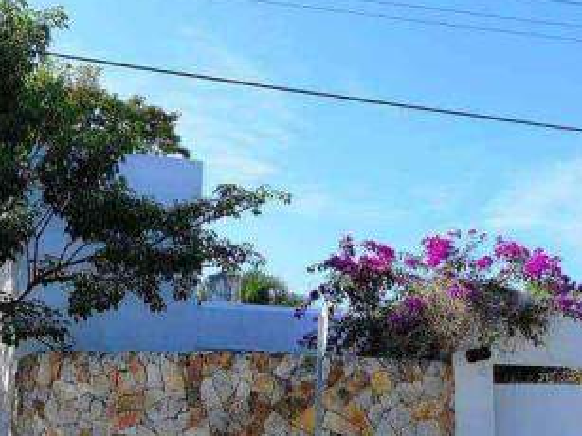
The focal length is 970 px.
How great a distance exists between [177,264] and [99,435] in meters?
2.57

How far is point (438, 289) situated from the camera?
1299 cm

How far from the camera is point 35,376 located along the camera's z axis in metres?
12.5

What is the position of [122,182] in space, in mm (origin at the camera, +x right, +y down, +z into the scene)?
(-2251, -468, 12847)

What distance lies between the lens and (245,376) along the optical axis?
1198cm

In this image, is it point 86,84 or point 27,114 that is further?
point 86,84

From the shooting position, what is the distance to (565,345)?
14452 mm

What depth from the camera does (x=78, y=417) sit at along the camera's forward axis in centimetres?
1187

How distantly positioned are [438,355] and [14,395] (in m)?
5.99

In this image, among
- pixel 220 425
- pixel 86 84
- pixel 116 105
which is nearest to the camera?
pixel 220 425

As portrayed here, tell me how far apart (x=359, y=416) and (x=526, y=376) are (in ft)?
15.2

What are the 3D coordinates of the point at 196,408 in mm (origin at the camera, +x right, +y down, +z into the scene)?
(-1157, 2320, 11800)

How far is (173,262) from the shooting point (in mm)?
13094

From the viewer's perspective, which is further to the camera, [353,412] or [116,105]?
[116,105]

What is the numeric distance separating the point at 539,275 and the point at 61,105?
6746 millimetres

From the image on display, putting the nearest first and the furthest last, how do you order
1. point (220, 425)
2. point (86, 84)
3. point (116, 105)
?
point (220, 425) < point (116, 105) < point (86, 84)

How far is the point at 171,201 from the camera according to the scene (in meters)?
15.3

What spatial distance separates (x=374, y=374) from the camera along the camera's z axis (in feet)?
41.3

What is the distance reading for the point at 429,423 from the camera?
42.1 feet

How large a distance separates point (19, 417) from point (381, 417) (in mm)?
4787

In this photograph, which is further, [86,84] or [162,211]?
[86,84]

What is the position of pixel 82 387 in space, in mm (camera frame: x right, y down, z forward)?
(-2587, 2103, 11959)

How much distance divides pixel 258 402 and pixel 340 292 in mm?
2475
